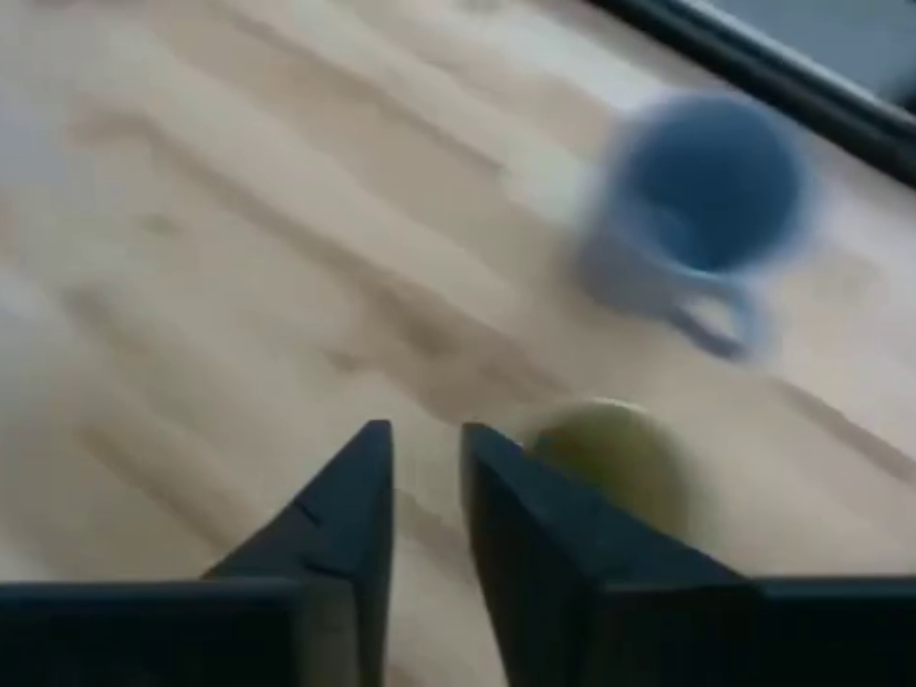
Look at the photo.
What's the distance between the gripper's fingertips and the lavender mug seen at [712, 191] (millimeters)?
283 millimetres
